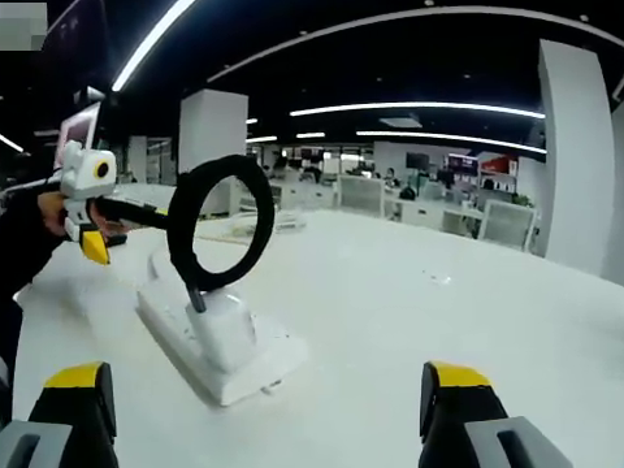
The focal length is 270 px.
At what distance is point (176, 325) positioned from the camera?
0.731ft

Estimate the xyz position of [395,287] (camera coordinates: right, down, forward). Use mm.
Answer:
(142, 88, 441)

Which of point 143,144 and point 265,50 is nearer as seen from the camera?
point 265,50

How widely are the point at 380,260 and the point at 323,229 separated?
0.31m

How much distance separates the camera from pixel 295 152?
5345 mm

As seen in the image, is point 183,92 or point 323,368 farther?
point 183,92

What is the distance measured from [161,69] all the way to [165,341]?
4.75m

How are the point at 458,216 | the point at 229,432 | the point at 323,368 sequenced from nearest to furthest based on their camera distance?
the point at 229,432 → the point at 323,368 → the point at 458,216

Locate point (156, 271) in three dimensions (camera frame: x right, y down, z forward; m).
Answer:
(-0.254, 0.060, 0.398)

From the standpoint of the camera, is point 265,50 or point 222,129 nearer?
point 265,50

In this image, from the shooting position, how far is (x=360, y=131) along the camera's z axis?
519.0 centimetres

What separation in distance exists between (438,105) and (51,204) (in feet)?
16.13

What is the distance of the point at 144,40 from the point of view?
2.15 m

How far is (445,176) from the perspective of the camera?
4.61 meters

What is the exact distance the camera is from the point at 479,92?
10.523 feet

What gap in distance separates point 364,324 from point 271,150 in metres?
5.48

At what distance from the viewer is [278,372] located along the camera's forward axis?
20.5cm

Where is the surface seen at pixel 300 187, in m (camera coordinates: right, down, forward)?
(-0.124, -0.544, 3.213)

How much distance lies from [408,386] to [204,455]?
6.91 inches

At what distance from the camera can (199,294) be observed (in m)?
0.16

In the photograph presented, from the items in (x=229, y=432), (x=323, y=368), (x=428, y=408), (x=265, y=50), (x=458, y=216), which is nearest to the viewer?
(x=428, y=408)

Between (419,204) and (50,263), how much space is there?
8.040 feet

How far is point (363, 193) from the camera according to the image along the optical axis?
8.146 feet
